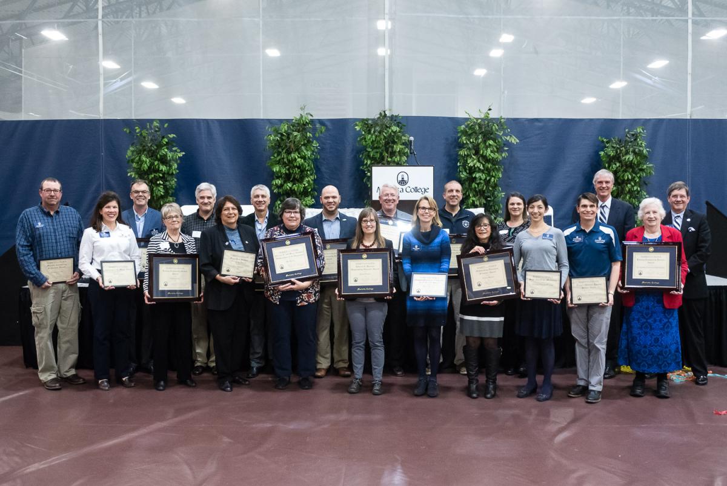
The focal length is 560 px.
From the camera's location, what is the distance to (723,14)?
7.49 m

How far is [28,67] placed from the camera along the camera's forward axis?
294 inches

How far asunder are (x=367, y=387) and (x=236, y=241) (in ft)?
4.96

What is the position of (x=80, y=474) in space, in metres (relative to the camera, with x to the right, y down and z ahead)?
(-1.41, 1.15, 2.81)

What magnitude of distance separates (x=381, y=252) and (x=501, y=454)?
1645 millimetres

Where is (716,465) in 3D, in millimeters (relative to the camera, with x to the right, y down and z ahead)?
(1811, 1141, 2879)

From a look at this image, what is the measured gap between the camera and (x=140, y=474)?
279cm

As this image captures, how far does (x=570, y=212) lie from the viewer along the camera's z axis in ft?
24.4

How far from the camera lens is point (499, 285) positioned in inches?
155

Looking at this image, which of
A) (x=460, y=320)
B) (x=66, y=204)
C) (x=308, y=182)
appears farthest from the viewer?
(x=308, y=182)

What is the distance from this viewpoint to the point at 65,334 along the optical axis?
4.49 metres

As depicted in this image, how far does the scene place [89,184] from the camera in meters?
7.27

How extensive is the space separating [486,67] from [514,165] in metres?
1.41

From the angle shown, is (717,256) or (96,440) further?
(717,256)

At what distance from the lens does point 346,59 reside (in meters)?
7.58

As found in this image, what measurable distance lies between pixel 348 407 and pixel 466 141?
424 centimetres

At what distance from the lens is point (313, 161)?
287 inches

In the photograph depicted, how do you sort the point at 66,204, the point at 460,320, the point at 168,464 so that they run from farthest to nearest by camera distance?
the point at 66,204 > the point at 460,320 > the point at 168,464

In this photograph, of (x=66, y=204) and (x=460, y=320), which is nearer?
(x=460, y=320)

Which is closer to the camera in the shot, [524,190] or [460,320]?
[460,320]

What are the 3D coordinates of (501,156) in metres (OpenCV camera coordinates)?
(1.73, -1.07, 7.01)

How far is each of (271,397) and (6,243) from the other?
16.2 feet

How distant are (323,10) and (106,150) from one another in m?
3.42
